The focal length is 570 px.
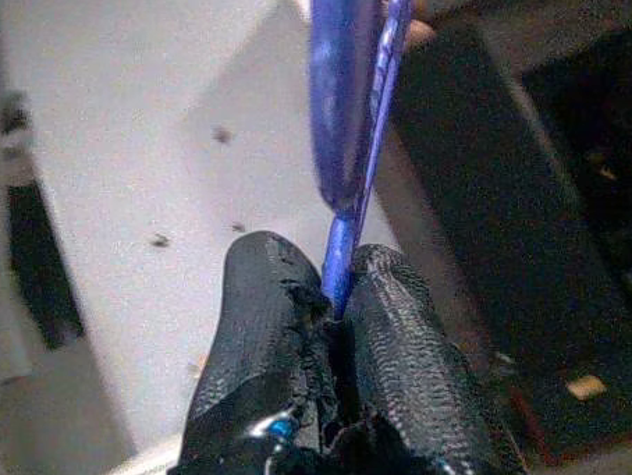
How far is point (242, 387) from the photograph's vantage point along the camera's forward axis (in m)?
0.062

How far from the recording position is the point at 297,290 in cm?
7.8

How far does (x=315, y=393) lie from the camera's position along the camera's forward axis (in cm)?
6.3

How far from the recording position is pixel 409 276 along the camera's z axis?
3.32 inches

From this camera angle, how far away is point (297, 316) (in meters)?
0.073

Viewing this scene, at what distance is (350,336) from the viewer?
0.236ft

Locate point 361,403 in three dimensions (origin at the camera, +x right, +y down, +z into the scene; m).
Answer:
(0.005, 0.019, 0.064)

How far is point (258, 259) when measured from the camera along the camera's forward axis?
8.4 centimetres

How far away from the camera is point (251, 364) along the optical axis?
0.064 m

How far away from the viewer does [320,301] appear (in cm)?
7.8
